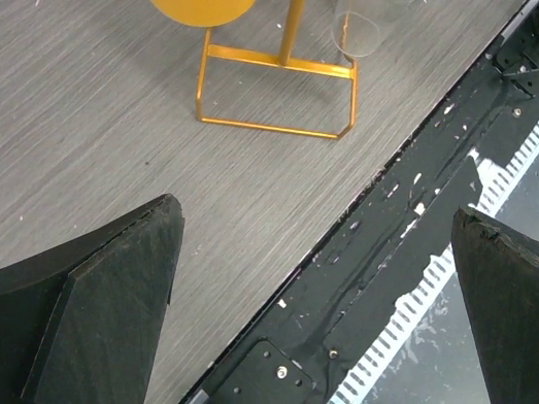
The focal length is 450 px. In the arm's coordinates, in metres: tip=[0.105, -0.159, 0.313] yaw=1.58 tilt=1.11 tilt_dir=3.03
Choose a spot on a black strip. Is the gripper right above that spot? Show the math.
Black strip: at (385, 249)
Where the gripper would land: (251, 242)
Gap right in the picture ≈ 0.140 m
Gap up in the picture ≈ -0.006 m
Picture right, in the arm's axes = (cos(yaw), sin(yaw)) = (cos(1.58), sin(1.58)) = (-0.009, 1.000)
Picture up, in the arm's axes = (-sin(yaw), cos(yaw)) = (-1.000, -0.009)
Move = gap right × picture right + gap up × picture up = 0.140 × (-0.009, 1.000) + (-0.006) × (-1.000, -0.009) = (0.005, 0.140) m
Target = tip + move = (0.105, -0.159) + (0.005, 0.140) = (0.110, -0.019) m
Length of the move = √(0.005² + 0.140²) = 0.140 m
Lined up (within 0.02 m)? 0.140 ≥ 0.02, so no
